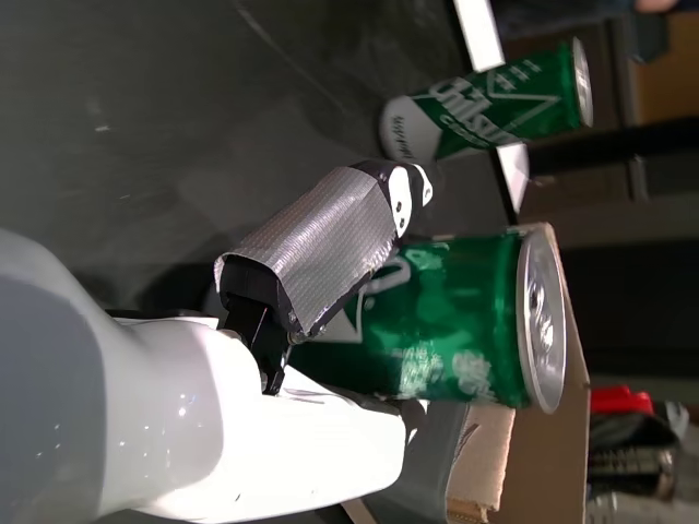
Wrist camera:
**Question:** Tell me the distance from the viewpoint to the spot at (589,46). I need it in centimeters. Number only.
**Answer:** 145.1

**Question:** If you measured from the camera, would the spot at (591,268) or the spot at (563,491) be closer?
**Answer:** spot at (563,491)

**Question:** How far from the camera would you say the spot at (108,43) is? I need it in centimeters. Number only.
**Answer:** 15.5

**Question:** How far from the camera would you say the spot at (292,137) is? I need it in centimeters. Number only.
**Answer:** 23.3

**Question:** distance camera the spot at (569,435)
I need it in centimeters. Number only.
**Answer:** 37.2

